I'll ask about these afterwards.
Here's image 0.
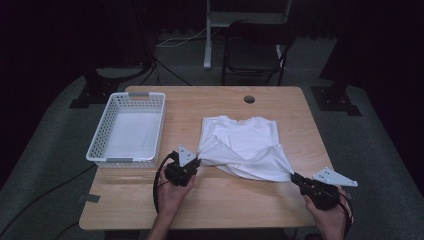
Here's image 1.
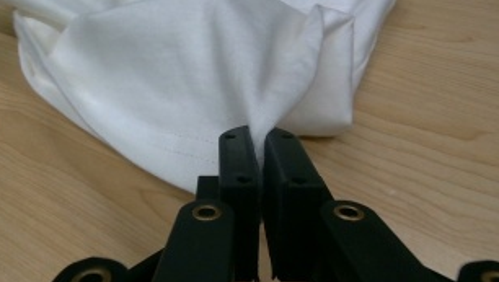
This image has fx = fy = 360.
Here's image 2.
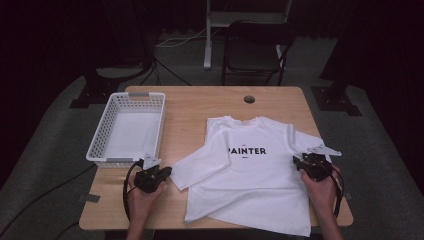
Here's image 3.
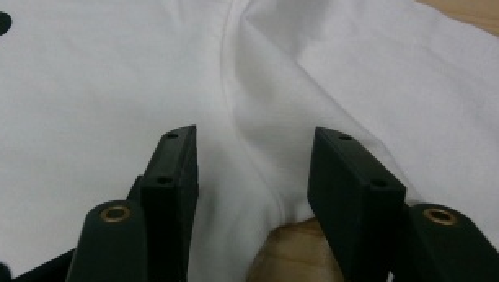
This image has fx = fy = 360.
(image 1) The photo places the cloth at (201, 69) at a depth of 0.14 m.
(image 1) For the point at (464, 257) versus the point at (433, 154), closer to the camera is the point at (464, 257).
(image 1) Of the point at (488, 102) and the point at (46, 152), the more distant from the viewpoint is the point at (488, 102).
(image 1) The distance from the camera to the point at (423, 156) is 0.20 m.
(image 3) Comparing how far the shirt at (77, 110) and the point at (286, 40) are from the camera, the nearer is the shirt at (77, 110).
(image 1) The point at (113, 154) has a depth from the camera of 0.19 m.
